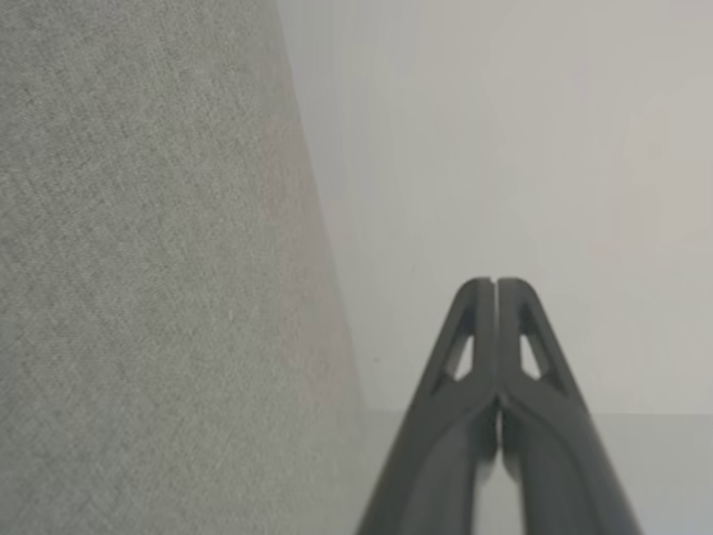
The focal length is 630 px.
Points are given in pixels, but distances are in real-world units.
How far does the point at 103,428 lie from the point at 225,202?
0.11 m

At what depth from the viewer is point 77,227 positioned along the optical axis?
20.5cm

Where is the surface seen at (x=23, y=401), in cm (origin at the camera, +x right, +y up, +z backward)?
(-8.6, -3.4, -19.2)

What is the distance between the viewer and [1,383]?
18.5 cm

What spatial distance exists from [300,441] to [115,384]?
185 millimetres

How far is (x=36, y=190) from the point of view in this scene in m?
0.19

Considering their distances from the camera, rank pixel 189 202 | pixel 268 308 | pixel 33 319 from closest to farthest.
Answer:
pixel 33 319 → pixel 189 202 → pixel 268 308

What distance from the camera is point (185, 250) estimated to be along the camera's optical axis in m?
0.26

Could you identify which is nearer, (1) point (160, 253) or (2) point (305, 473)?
(1) point (160, 253)

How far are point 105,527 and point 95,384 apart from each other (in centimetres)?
4.7

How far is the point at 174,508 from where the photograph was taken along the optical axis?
0.26 m

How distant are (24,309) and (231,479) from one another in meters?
0.15

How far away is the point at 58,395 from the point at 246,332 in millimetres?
117

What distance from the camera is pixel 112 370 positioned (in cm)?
22.5

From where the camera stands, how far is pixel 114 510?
230 millimetres

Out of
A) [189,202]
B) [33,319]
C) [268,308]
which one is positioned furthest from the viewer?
[268,308]

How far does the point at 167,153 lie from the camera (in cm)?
24.8

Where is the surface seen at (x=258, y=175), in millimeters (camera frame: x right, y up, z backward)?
(-47, 46, -326)

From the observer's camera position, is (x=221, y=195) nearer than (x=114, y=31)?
No

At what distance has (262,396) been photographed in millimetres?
333

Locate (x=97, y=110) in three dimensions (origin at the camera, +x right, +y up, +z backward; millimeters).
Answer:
(-78, 49, -209)

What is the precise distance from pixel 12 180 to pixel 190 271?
9.0 centimetres

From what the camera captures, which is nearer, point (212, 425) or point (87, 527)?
point (87, 527)
